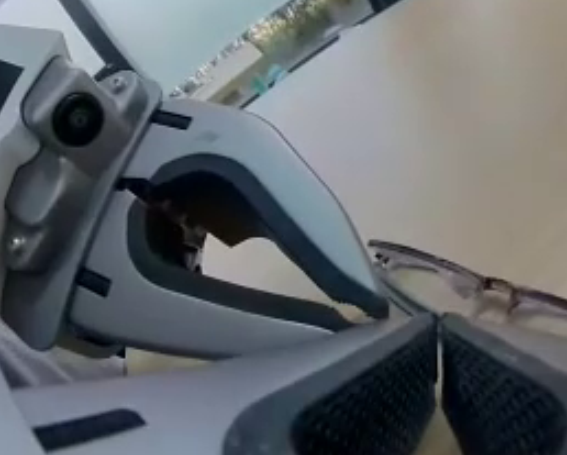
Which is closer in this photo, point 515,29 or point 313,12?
point 515,29

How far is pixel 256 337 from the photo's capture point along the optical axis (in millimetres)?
114

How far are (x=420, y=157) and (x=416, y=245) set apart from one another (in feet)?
0.246

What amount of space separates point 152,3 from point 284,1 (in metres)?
0.758

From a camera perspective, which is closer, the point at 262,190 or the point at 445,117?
the point at 262,190

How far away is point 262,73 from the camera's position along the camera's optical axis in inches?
43.46

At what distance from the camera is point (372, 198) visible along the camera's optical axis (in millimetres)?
231

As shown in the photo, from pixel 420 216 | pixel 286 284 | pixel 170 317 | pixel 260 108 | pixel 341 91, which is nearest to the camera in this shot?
pixel 170 317

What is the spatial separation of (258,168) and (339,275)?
0.160 ft

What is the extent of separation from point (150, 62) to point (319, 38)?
1.032 meters

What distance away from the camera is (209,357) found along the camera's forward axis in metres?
0.117

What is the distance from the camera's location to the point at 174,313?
12.1cm

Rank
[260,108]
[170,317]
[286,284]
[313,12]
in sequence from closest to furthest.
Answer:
1. [170,317]
2. [286,284]
3. [260,108]
4. [313,12]

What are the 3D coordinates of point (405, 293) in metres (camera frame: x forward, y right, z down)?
(0.169, 0.060, 0.036)

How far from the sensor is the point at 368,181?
245 millimetres

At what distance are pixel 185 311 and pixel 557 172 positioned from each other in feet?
0.599

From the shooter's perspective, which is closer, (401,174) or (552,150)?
(552,150)

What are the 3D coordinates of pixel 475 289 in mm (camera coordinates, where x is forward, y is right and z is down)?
(140, 86, 33)

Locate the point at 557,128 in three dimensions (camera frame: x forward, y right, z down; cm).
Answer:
(14.6, 15.9, -5.5)

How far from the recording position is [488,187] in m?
0.164

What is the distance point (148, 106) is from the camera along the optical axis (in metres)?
0.141

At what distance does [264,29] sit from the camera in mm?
1893

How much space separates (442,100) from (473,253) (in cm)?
15.4
